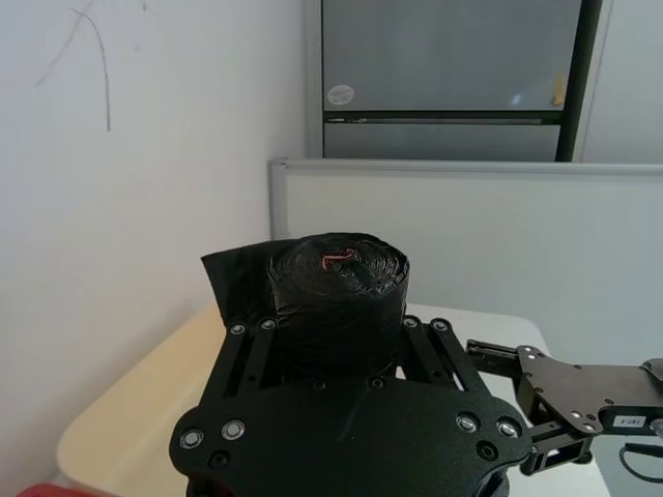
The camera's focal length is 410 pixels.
Q: What's the depth of the spot at pixel (x=329, y=435) in this frame?
A: That's 9.9 cm.
Q: Estimate depth: the spot at pixel (x=217, y=310).
A: Depth: 54.8 cm.
Q: What depth would a depth sensor at the camera report for the spot at pixel (x=498, y=157)?
A: Close to 99.1 cm.
Q: How much distance lies between the spot at pixel (x=614, y=335) and the spot at pixel (x=544, y=161), point to point?
A: Close to 42.6 cm.
Q: Say which is nearer to the lens: the spot at pixel (x=122, y=23) or the spot at pixel (x=552, y=27).
A: The nearer one is the spot at pixel (x=122, y=23).
Q: Tell me how far into the scene the spot at pixel (x=544, y=161) sits, measured from the camera.
A: Close to 97.6 cm.
